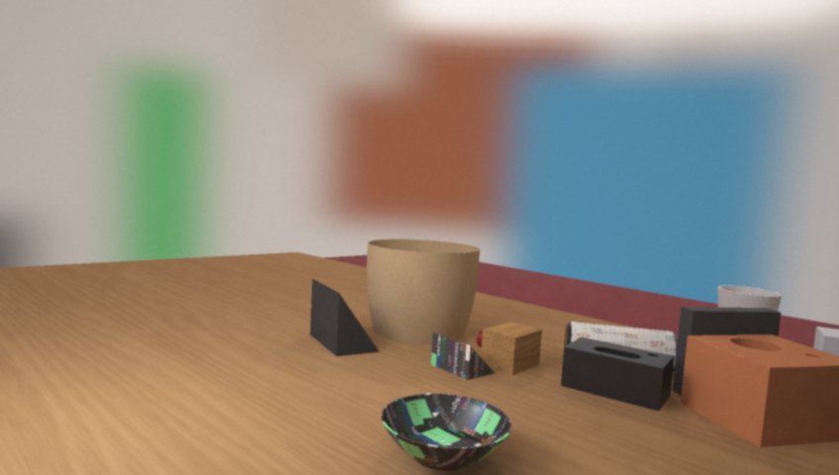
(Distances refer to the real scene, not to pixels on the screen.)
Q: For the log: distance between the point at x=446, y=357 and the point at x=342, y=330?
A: 13.5 cm
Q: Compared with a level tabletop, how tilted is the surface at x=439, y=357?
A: 90°
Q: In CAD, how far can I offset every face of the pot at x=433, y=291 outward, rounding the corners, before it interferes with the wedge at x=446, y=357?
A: 6.3 cm
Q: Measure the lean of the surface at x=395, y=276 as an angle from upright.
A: 2°
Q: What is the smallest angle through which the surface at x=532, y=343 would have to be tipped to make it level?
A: 90°
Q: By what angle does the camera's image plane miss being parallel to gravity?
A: 5°
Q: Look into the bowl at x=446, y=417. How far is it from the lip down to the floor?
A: 2.4 cm
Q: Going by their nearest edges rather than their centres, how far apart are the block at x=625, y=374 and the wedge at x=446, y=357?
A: 7.7 cm
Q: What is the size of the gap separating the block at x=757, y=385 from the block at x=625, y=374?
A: 1.3 cm
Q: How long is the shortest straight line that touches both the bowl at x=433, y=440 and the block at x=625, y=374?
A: 17.7 cm
